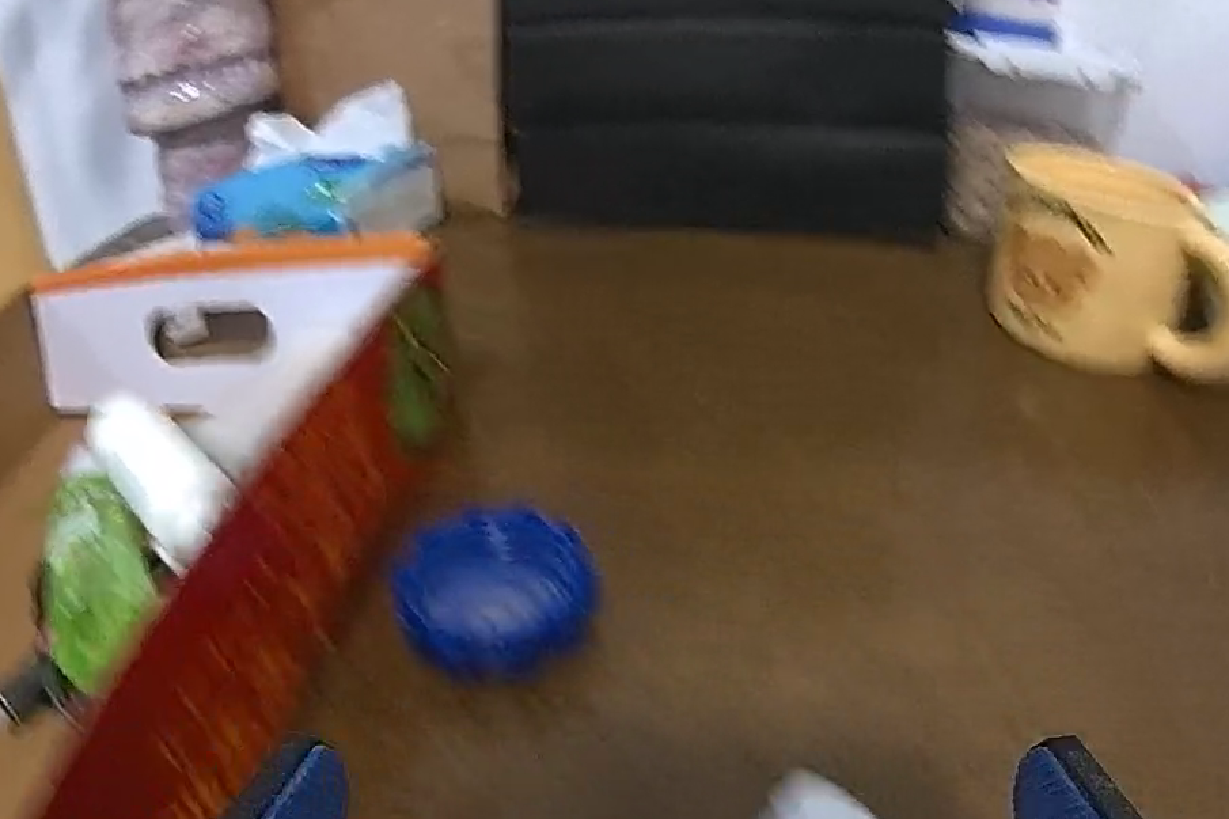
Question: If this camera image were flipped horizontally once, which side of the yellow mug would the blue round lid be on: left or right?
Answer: right

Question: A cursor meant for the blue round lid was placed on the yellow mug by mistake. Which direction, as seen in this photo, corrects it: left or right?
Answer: left

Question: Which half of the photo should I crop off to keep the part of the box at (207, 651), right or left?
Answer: right

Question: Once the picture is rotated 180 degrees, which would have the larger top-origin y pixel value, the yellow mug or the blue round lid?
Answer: the yellow mug

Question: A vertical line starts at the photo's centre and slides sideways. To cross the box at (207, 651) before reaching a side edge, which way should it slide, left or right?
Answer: left

